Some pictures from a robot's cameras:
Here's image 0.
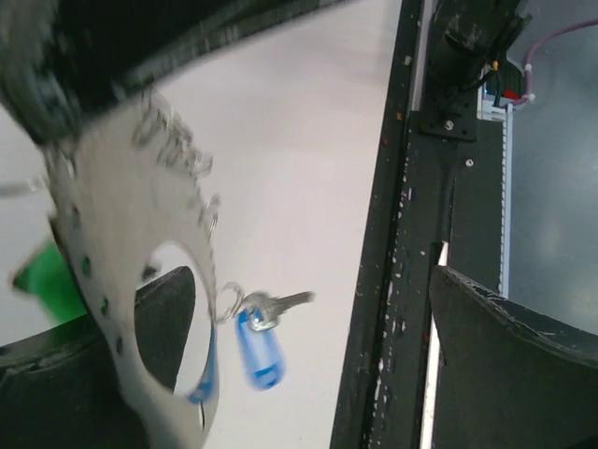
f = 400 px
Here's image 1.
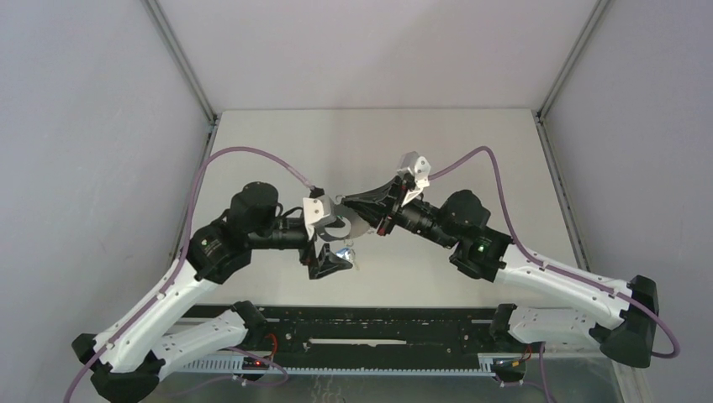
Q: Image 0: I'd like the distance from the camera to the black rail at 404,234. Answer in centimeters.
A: 44.7
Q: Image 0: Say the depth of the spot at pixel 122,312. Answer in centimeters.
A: 9.0
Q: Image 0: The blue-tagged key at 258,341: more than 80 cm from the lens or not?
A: no
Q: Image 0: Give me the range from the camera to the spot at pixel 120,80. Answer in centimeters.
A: 6.5
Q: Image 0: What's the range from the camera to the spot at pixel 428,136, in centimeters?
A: 48.9
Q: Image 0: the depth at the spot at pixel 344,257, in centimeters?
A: 44.1
